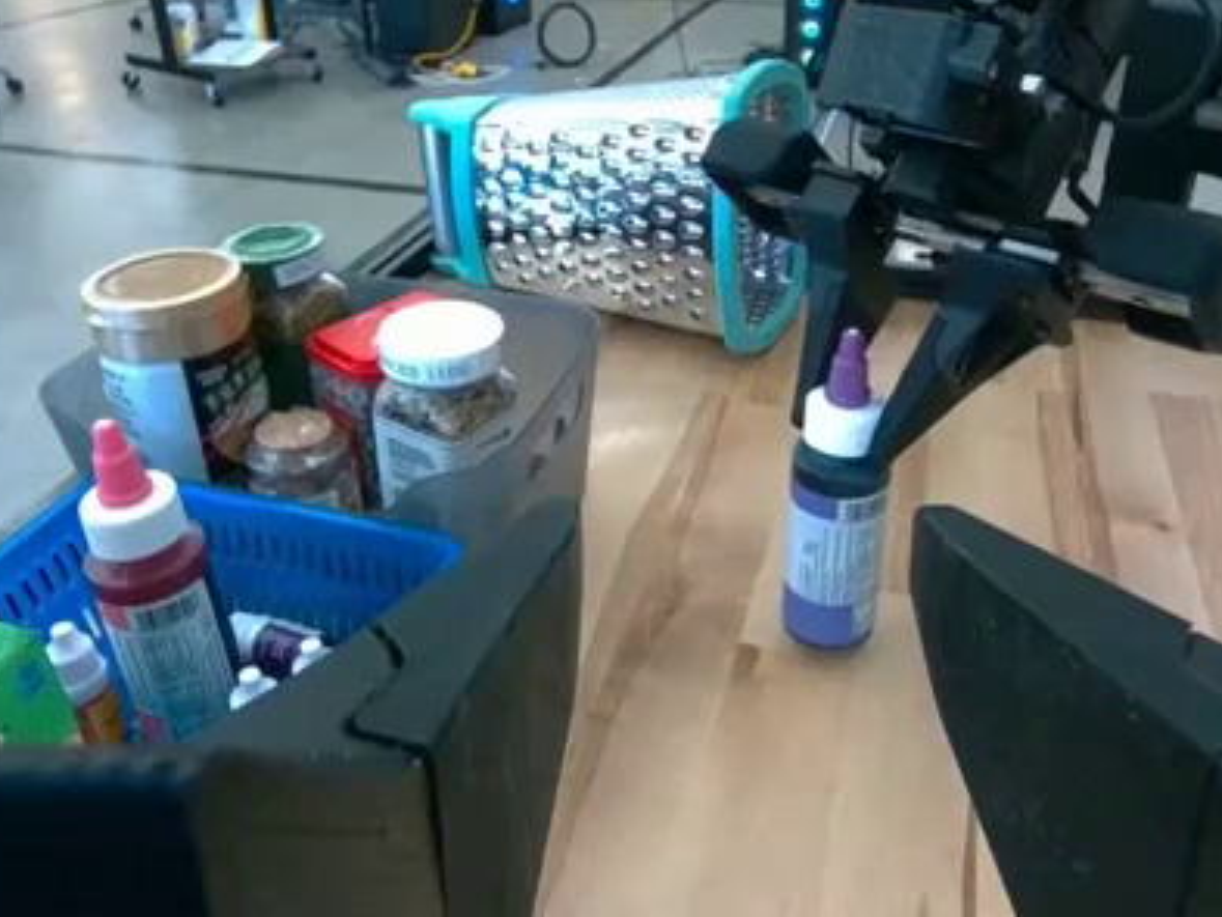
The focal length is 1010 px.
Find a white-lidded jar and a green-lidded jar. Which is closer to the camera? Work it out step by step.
White-lidded jar: pixel (446, 399), depth ≈ 35.5 cm
Green-lidded jar: pixel (281, 247), depth ≈ 43.1 cm
Comparison: 35.5 < 43.1
Closer: white-lidded jar
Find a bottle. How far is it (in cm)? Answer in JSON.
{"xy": [147, 573], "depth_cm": 29.6}
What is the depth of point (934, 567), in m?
0.099
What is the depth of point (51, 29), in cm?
476.8
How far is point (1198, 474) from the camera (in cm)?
47.8
